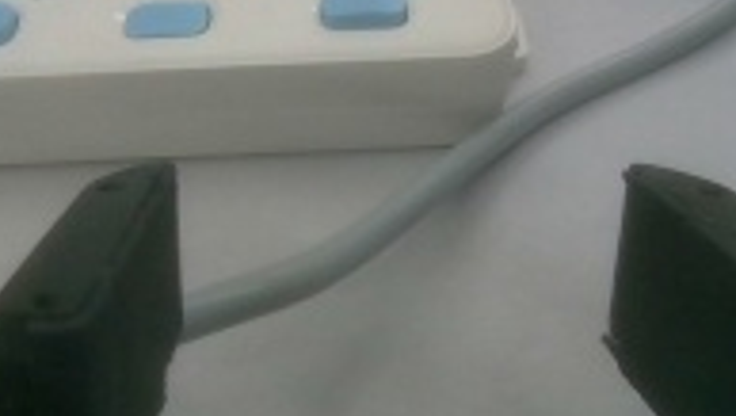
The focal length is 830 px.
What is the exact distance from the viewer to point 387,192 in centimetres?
18.4

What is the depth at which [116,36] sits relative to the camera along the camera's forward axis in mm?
171

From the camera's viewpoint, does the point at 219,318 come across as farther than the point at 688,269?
Yes

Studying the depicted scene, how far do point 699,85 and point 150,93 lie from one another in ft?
0.429

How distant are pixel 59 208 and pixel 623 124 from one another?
130 mm

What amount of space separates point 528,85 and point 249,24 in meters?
0.072

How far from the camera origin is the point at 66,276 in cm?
7.5

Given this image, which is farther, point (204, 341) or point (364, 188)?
point (364, 188)

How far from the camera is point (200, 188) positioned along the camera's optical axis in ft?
0.601

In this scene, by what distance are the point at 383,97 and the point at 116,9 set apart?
61mm

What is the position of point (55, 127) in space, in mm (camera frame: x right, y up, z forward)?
(-68, 17, 175)

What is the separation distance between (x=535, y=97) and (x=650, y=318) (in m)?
0.108

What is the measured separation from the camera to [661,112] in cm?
19.9

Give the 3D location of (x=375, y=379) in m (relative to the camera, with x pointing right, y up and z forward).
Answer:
(0.001, -0.032, 0.156)

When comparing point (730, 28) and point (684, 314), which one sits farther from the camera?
point (730, 28)

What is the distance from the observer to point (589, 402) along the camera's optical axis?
155 mm

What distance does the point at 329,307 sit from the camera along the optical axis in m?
0.166

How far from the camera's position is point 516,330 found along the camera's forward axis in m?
0.163

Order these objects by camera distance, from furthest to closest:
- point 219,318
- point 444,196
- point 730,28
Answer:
point 730,28, point 444,196, point 219,318

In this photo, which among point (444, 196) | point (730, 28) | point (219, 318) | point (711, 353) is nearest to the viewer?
point (711, 353)

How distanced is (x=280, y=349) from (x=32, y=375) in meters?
0.093

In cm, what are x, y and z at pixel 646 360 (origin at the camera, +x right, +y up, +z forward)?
(3.1, -1.7, 9.5)

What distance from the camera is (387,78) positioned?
172 mm
